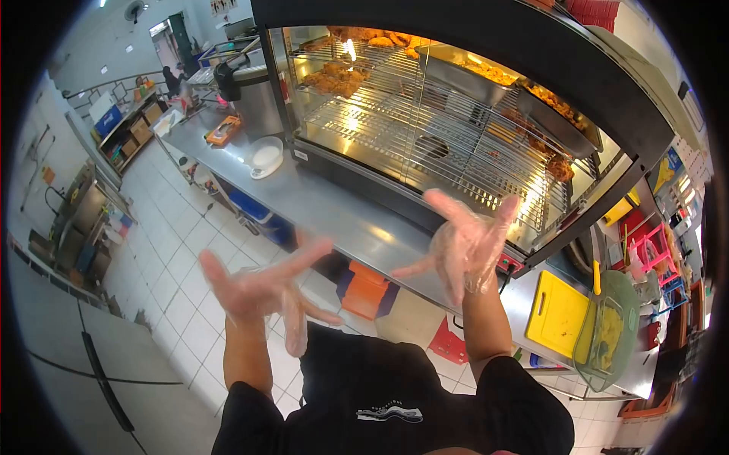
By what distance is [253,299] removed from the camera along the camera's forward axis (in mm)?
259

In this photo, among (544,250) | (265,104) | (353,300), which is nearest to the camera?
(544,250)

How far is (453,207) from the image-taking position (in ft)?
0.790

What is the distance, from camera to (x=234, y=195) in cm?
121.8

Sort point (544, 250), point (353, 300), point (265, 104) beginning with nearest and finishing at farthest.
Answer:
point (544, 250) < point (265, 104) < point (353, 300)

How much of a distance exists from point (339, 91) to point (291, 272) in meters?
0.514

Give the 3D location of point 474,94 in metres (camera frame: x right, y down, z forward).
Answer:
(0.216, -0.273, 0.361)

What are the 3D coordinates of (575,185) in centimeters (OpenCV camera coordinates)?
(52.0, -11.6, 38.4)

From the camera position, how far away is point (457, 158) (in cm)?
69.6

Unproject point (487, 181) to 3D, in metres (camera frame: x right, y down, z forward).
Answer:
(0.382, -0.157, 0.640)

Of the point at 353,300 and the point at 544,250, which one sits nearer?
the point at 544,250

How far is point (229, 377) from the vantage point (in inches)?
11.93

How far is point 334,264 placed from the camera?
1150 mm

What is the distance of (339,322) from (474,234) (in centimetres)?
20.5

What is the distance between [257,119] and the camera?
0.842 m

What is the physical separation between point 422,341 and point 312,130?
1.054 m

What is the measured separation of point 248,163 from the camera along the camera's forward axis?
2.692ft

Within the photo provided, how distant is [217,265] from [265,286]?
6.1cm

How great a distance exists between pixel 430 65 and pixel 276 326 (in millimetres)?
1522

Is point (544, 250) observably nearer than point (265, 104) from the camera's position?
Yes

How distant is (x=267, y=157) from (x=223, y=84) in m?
0.373

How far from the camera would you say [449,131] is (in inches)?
28.61
